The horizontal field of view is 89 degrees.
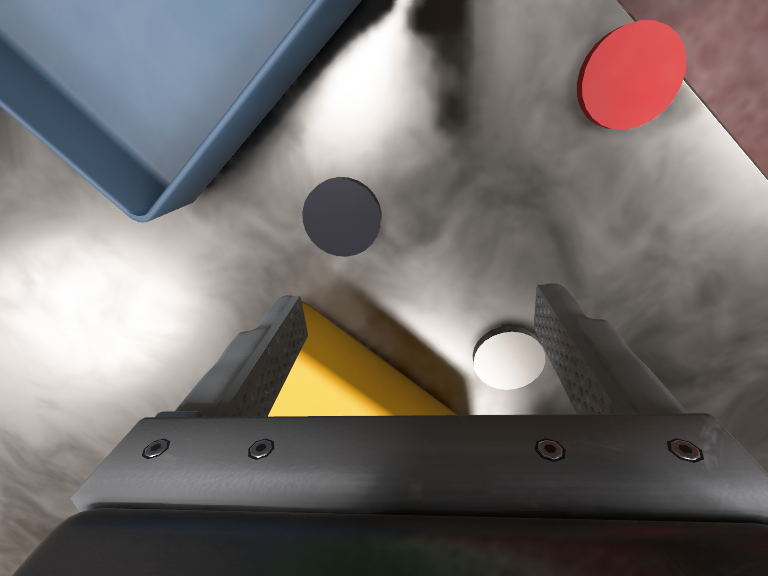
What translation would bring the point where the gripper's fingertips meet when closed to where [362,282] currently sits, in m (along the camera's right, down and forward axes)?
(-0.028, -0.013, 0.109)

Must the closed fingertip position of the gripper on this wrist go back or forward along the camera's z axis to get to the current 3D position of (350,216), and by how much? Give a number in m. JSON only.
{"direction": "forward", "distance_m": 0.082}

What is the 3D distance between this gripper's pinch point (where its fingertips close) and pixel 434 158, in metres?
0.114

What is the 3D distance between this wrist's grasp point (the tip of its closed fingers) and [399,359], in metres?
0.141

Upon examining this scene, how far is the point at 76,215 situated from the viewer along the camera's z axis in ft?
0.882

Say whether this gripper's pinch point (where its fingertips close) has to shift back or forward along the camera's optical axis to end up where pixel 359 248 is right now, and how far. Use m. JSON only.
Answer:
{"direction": "forward", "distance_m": 0.091}

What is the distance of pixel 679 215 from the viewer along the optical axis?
9.31 inches

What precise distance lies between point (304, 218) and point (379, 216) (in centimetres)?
4.8

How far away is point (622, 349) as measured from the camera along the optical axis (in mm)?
109

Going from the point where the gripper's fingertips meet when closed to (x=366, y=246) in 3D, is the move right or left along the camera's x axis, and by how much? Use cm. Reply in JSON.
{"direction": "left", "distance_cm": 2.5}

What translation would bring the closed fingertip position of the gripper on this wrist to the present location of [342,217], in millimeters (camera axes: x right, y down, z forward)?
(-39, -54, 83)

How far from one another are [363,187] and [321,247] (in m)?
0.048

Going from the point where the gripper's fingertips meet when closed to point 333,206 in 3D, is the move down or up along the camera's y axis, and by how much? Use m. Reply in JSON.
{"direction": "up", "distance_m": 0.060}

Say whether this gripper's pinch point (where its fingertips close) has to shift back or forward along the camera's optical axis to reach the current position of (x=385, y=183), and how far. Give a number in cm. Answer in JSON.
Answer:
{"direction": "forward", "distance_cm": 8.0}

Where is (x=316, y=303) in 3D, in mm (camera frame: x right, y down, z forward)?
(-49, 11, 282)

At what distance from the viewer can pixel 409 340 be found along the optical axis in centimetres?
28.9

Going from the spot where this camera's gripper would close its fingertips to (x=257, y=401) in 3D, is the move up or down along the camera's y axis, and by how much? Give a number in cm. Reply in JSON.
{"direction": "down", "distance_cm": 2.5}

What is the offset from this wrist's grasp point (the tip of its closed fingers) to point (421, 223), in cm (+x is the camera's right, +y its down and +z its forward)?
(1.1, -5.1, 8.8)

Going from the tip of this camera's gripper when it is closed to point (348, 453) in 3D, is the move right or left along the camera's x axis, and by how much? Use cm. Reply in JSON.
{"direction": "left", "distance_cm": 1.9}

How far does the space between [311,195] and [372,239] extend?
4.6cm
